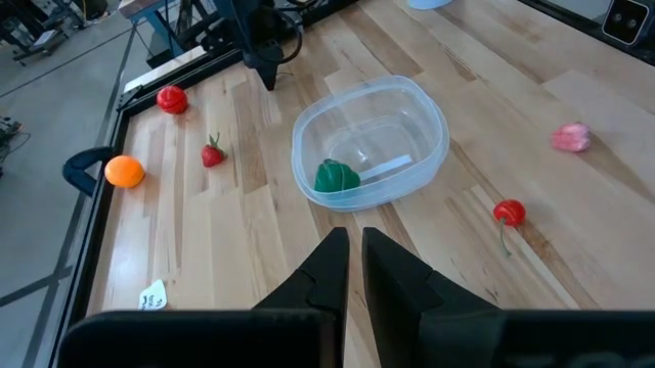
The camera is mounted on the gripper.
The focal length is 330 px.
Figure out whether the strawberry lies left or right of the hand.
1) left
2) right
1
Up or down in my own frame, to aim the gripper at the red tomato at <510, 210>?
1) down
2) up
1
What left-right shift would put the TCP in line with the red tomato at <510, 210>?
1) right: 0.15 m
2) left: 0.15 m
1
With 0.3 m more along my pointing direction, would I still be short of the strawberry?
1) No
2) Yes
2
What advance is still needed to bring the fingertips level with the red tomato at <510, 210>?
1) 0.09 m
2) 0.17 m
2
